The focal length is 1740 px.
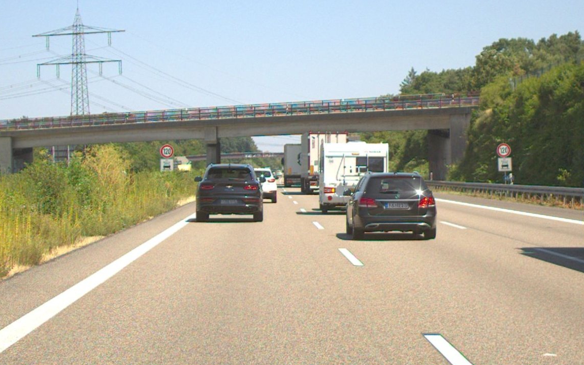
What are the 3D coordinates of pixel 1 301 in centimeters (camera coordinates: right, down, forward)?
(-326, 133, 1947)

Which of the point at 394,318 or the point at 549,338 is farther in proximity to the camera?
the point at 394,318

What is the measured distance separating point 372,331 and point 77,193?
25.8m

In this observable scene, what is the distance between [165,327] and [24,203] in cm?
1705

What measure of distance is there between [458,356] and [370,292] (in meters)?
7.33

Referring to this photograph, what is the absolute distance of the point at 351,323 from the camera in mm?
17170

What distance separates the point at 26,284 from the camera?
2259 cm

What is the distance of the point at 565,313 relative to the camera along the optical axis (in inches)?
722

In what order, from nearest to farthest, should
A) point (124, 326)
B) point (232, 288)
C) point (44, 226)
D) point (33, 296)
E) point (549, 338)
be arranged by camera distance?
point (549, 338)
point (124, 326)
point (33, 296)
point (232, 288)
point (44, 226)

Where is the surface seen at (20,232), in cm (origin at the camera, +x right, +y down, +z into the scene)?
(-467, 86, 2986)

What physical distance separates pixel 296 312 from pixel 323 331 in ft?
6.69

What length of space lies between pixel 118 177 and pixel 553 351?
35.4 metres

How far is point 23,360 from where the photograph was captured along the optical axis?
13.6 metres

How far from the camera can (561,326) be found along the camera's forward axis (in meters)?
16.9

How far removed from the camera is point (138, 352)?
46.9ft

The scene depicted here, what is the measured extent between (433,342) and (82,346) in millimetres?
3047

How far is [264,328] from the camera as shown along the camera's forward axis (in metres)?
16.5

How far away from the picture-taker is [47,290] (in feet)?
70.8

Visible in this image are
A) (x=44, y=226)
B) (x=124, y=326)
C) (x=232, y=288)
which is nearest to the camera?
(x=124, y=326)

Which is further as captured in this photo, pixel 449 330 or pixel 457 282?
pixel 457 282

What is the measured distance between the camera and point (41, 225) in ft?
101

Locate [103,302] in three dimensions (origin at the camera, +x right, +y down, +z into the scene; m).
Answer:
(-2.12, 1.34, 19.56)

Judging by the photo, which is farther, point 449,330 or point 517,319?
point 517,319
